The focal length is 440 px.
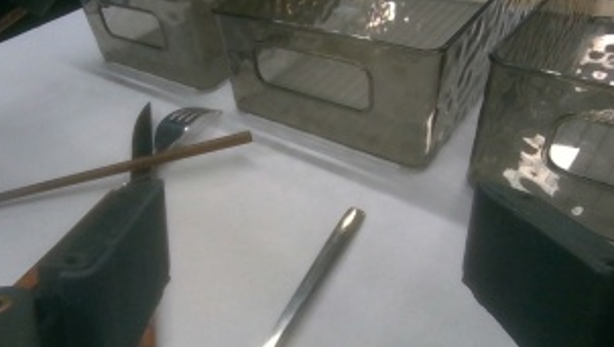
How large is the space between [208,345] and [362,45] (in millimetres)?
163

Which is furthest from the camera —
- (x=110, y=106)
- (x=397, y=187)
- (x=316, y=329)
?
(x=110, y=106)

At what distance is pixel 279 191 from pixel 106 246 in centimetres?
19.3

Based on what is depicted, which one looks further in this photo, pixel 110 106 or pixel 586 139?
pixel 110 106

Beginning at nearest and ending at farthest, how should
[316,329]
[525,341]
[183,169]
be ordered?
[525,341]
[316,329]
[183,169]

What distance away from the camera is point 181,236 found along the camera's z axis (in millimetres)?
240

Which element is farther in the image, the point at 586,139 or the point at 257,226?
the point at 586,139

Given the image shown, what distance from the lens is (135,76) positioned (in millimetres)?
386

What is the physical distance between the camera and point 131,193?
88mm

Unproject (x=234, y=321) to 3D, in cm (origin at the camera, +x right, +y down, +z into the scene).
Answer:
(-3.3, 6.7, 19.8)

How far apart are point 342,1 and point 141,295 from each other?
384 millimetres

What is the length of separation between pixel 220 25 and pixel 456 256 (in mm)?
198

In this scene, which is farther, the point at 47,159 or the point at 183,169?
the point at 47,159

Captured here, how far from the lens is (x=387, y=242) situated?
0.23 metres

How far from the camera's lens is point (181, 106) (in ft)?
1.12

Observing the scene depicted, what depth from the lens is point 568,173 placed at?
207 mm

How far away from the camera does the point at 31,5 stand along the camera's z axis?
0.25 metres

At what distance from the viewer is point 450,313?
19.5 centimetres

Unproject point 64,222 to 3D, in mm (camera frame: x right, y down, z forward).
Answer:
(-145, 29, 254)

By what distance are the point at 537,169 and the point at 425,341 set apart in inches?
3.83

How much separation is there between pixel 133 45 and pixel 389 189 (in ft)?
0.85

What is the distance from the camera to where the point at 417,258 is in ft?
0.72

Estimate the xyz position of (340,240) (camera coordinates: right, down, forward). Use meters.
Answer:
(0.017, 0.034, 0.229)
